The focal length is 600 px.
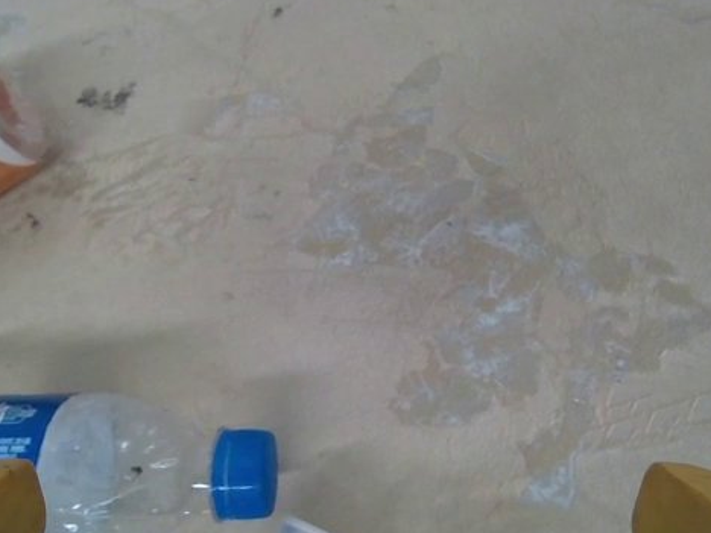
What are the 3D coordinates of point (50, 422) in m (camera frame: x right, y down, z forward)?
(-0.102, 0.052, 0.194)

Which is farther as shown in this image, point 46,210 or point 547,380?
point 46,210

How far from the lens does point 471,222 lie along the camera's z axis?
26.1cm

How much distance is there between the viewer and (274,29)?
310mm

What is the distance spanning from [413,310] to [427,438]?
5.2 centimetres

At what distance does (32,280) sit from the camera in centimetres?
27.3

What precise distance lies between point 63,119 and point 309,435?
0.207 meters

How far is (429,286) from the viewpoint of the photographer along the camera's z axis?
25.3cm

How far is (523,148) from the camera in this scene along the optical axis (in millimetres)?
271

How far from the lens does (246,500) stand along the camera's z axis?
7.69 inches

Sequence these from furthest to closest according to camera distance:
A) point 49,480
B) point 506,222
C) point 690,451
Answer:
point 506,222 → point 690,451 → point 49,480

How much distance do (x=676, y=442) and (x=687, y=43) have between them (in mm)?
181

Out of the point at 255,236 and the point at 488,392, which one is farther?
the point at 255,236

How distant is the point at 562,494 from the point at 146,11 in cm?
31.1

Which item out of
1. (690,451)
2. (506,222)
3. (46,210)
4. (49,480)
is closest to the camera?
(49,480)

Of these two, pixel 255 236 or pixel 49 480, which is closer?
pixel 49 480

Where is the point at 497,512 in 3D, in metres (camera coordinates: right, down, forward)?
(0.052, 0.090, 0.219)

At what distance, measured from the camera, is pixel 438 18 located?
30.1cm

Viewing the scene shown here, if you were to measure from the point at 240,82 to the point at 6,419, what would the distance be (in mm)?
188

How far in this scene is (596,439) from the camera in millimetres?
225

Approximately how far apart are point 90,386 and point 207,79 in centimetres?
16.0

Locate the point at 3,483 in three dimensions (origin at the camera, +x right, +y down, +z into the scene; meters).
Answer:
(-0.050, 0.031, 0.083)

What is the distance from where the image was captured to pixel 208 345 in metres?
0.253
